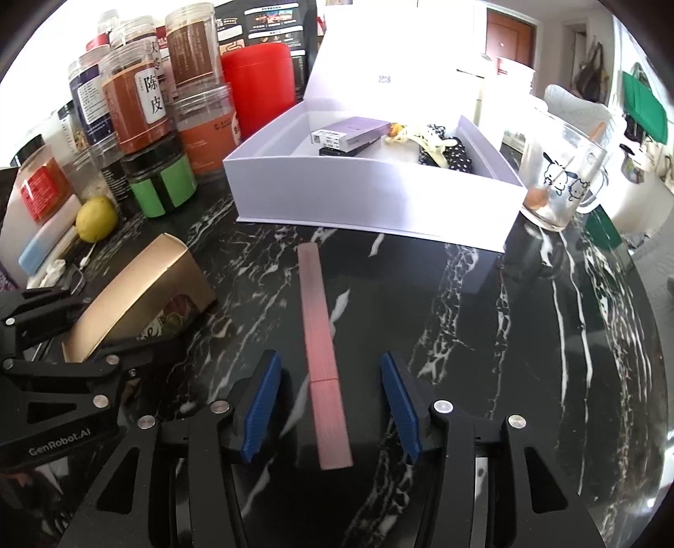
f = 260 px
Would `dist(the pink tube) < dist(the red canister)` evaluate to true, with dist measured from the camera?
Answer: yes
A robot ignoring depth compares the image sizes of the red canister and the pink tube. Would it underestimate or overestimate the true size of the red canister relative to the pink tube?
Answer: underestimate
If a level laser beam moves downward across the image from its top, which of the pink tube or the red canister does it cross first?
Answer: the red canister
